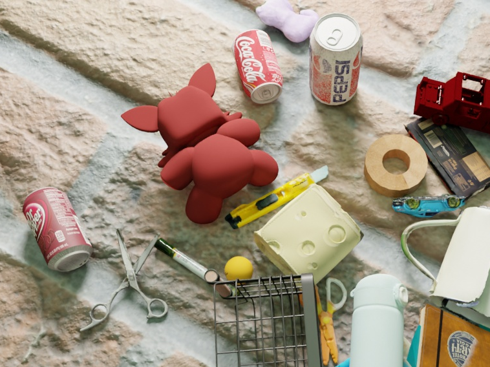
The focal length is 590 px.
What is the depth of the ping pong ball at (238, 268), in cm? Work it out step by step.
Opposite edges: (224, 268), (253, 268)
Real size parallel to the image plane ≈ 4.1 cm
Size in the image = 253 - 224 = 29 px
Distance = focal length × real size / size in the image = 590 × 4.1 / 29 = 83.4 cm
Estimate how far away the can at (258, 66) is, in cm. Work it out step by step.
Opposite edges: (246, 30), (270, 102)
Real size parallel to the image plane ≈ 12.0 cm
Size in the image = √((270 - 246)² + (102 - 30)²) = 76 px
Distance = focal length × real size / size in the image = 590 × 12.0 / 76 = 93.2 cm
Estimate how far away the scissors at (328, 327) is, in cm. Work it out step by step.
Opposite edges: (329, 277), (337, 363)
Real size parallel to the image plane ≈ 12.1 cm
Size in the image = √((337 - 329)² + (363 - 277)²) = 86 px
Distance = focal length × real size / size in the image = 590 × 12.1 / 86 = 83.0 cm
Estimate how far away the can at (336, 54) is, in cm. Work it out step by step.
Opposite edges: (336, 13), (336, 105)
Real size parallel to the image plane ≈ 14.0 cm
Size in the image = 105 - 13 = 92 px
Distance = focal length × real size / size in the image = 590 × 14.0 / 92 = 89.8 cm
